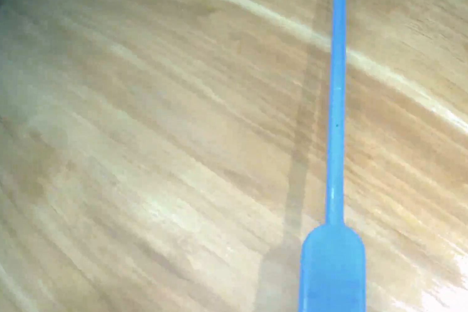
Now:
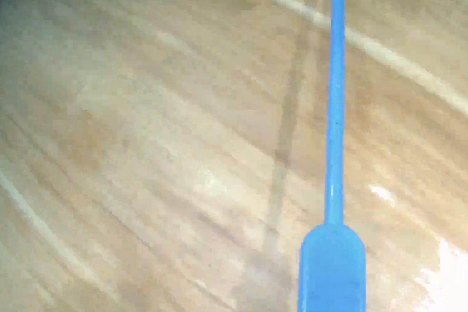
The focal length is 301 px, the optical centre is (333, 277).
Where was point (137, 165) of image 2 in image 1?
[80, 189]
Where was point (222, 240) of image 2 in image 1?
[167, 272]
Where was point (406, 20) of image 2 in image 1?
[378, 20]
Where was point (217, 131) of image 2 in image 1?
[164, 149]
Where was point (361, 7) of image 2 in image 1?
[328, 8]
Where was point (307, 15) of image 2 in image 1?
[268, 18]
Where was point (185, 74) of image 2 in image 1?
[135, 88]
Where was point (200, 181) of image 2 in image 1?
[144, 206]
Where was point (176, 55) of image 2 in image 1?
[127, 68]
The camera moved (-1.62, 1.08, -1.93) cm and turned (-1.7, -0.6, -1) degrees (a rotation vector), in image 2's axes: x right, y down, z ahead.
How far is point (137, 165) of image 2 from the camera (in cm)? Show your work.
Same point in image 1: (80, 189)
Lens distortion: too large to triangulate
Depth by eye ≈ 14.6 cm
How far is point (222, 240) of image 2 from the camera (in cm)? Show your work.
Same point in image 1: (167, 272)
Lens distortion: too large to triangulate
Depth by eye ≈ 14.4 cm
